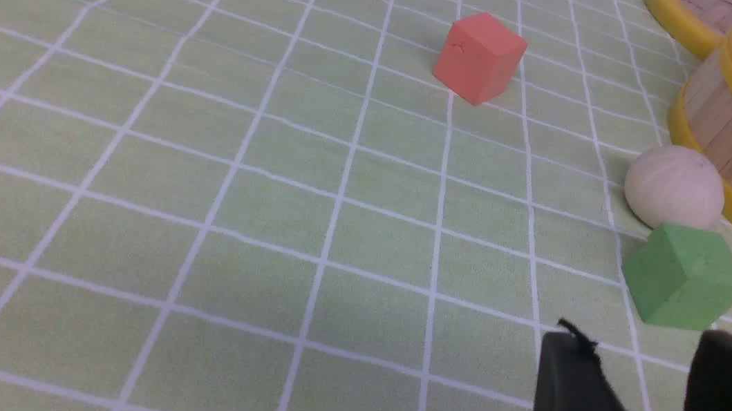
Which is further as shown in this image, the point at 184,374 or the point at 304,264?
the point at 304,264

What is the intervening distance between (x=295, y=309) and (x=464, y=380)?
2.74 inches

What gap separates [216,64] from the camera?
32.3 cm

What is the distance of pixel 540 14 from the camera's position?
48.1cm

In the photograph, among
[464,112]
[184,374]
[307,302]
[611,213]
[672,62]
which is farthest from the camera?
[672,62]

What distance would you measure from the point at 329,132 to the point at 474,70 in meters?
0.100

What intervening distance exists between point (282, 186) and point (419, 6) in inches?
8.38

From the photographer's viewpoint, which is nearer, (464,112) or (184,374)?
(184,374)

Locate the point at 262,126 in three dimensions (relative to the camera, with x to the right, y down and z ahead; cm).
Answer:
(-4.9, -3.7, 30.1)

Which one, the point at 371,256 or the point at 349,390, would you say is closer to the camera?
the point at 349,390

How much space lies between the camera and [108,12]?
0.326 metres

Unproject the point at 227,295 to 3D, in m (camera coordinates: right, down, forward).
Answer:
(-0.051, 0.033, 0.232)

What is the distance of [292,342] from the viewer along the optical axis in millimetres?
225

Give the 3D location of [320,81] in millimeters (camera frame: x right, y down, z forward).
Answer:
(-24, -67, 338)

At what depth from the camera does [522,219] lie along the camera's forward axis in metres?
0.308

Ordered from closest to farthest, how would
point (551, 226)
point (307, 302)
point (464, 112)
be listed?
point (307, 302) → point (551, 226) → point (464, 112)

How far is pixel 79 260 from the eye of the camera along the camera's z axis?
0.226 meters

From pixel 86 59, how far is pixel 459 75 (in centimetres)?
19.5

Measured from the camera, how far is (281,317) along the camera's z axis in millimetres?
232

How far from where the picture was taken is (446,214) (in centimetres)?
29.5

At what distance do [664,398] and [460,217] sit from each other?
0.385 feet

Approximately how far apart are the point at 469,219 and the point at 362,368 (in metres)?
0.102

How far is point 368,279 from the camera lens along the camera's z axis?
0.836ft
